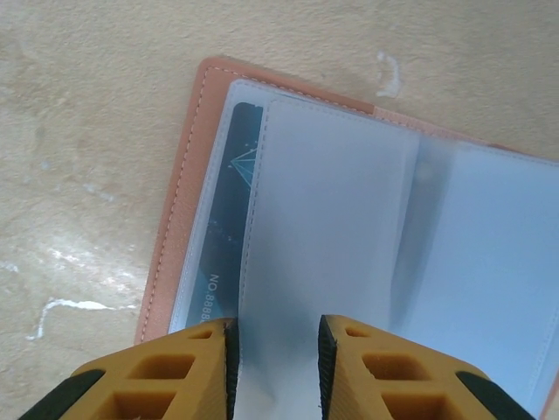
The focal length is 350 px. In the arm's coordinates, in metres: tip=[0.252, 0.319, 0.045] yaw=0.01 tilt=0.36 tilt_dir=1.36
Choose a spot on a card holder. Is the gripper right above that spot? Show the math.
Card holder: pixel (179, 201)
Going straight down, the gripper lands at: (274, 299)
Error right in the picture ~ -0.032 m
Error up in the picture ~ 0.033 m
Picture right, in the arm's axes = (cos(yaw), sin(yaw)) = (cos(0.01), sin(0.01)) = (1.000, 0.010)
Picture up, in the arm's axes = (-sin(yaw), cos(yaw)) = (-0.010, 1.000)
Move = error right * picture right + error up * picture up = -0.032 * (1.000, 0.010) + 0.033 * (-0.010, 1.000) = (-0.032, 0.033) m
Target = tip + move = (0.252, 0.319) + (-0.032, 0.033) = (0.220, 0.352) m
Distance to move = sqrt((-0.032)**2 + 0.033**2) = 0.046 m
Lined up (within 0.02 m)? 0.046 >= 0.02, so no
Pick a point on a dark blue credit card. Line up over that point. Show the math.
Dark blue credit card: pixel (223, 232)
Going straight down, the gripper lands at: (274, 299)
Error right in the picture ~ -0.017 m
Error up in the picture ~ 0.023 m
Picture right, in the arm's axes = (cos(yaw), sin(yaw)) = (cos(0.01), sin(0.01)) = (1.000, 0.010)
Picture up, in the arm's axes = (-sin(yaw), cos(yaw)) = (-0.010, 1.000)
Move = error right * picture right + error up * picture up = -0.017 * (1.000, 0.010) + 0.023 * (-0.010, 1.000) = (-0.017, 0.023) m
Target = tip + move = (0.252, 0.319) + (-0.017, 0.023) = (0.235, 0.342) m
Distance to move = sqrt((-0.017)**2 + 0.023**2) = 0.029 m
Already lined up (within 0.02 m)? 0.029 >= 0.02, so no
